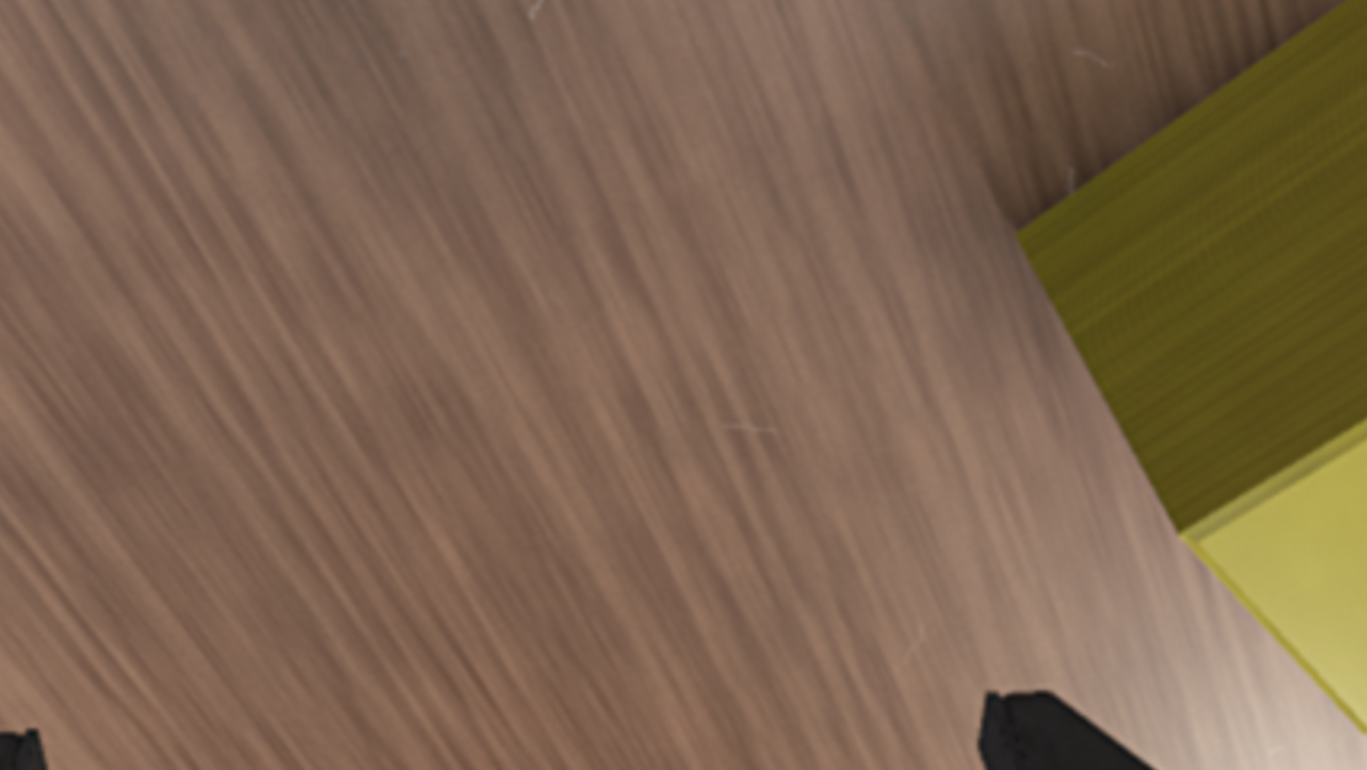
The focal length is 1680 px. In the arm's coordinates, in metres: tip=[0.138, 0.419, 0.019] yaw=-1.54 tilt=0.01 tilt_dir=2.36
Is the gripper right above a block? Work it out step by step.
Block: at (1330, 353)
Going straight down, the gripper lands at: (497, 160)
Gap right in the image ≈ 0.083 m
Gap up in the image ≈ 0.001 m
Image right, in the arm's axes = (cos(yaw), sin(yaw)) = (cos(-1.54), sin(-1.54)) = (0.031, -1.000)
Image up, in the arm's axes = (-sin(yaw), cos(yaw)) = (1.000, 0.031)
Move = gap right × image right + gap up × image up = 0.083 × (0.031, -1.000) + 0.001 × (1.000, 0.031) = (0.004, -0.083) m
New position = tip + move = (0.138, 0.419) + (0.004, -0.083) = (0.142, 0.336) m
Length of the move = √(0.004² + (-0.083)²) = 0.083 m
Lined up (within 0.02 m)? 0.083 ≥ 0.02, so no
